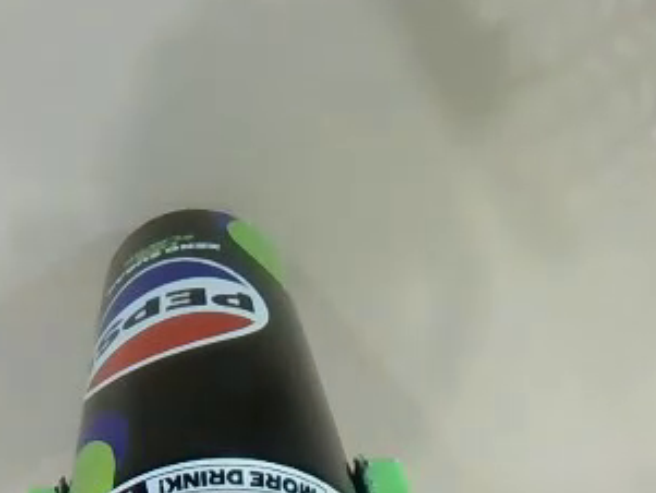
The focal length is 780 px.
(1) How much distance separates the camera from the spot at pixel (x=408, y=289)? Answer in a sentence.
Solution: The spot at pixel (x=408, y=289) has a depth from the camera of 27.8 cm.
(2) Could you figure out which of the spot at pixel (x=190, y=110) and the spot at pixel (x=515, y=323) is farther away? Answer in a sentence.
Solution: Comparing the spot at pixel (x=515, y=323) and the spot at pixel (x=190, y=110), the more distant object is the spot at pixel (x=515, y=323).
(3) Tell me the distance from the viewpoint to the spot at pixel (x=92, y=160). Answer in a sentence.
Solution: The spot at pixel (x=92, y=160) has a depth from the camera of 24.7 cm.
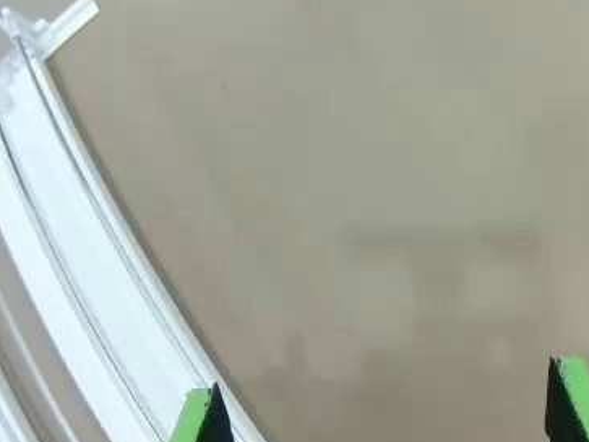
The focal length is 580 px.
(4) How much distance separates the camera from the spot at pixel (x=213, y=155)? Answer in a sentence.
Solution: The spot at pixel (x=213, y=155) has a depth from the camera of 27.4 cm.
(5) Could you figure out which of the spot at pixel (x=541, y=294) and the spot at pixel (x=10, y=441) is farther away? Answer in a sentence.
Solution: Comparing the spot at pixel (x=10, y=441) and the spot at pixel (x=541, y=294), the more distant object is the spot at pixel (x=10, y=441).
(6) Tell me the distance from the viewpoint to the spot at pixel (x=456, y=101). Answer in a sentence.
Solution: The spot at pixel (x=456, y=101) has a depth from the camera of 24.7 cm.
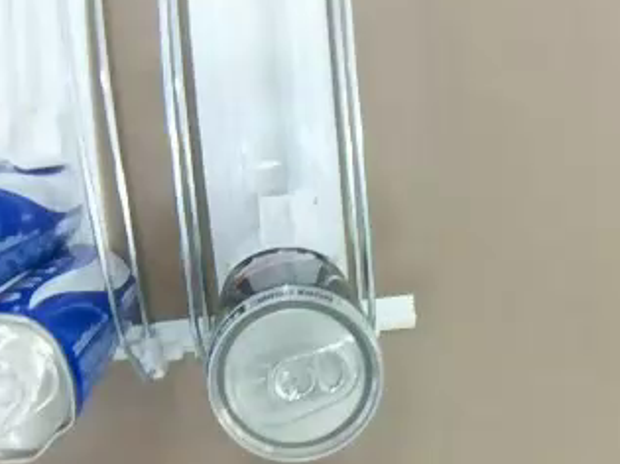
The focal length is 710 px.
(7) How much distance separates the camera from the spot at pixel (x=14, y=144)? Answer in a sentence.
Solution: The spot at pixel (x=14, y=144) has a depth from the camera of 33.8 cm.
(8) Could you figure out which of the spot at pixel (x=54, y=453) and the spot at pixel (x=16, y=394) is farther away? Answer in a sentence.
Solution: Comparing the spot at pixel (x=16, y=394) and the spot at pixel (x=54, y=453), the more distant object is the spot at pixel (x=54, y=453).
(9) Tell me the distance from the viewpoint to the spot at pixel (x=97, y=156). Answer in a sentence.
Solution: The spot at pixel (x=97, y=156) has a depth from the camera of 34.2 cm.
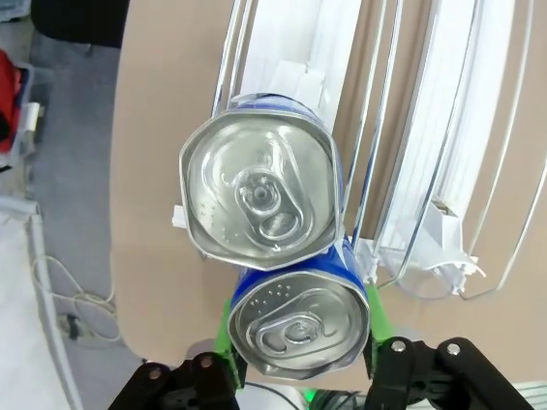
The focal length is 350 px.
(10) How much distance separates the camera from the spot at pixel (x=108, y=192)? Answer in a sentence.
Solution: The spot at pixel (x=108, y=192) has a depth from the camera of 126.1 cm.
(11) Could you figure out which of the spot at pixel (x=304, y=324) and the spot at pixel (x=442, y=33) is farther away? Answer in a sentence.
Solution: Comparing the spot at pixel (x=442, y=33) and the spot at pixel (x=304, y=324), the more distant object is the spot at pixel (x=442, y=33).
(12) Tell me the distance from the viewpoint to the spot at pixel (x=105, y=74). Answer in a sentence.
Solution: The spot at pixel (x=105, y=74) has a depth from the camera of 112.3 cm.
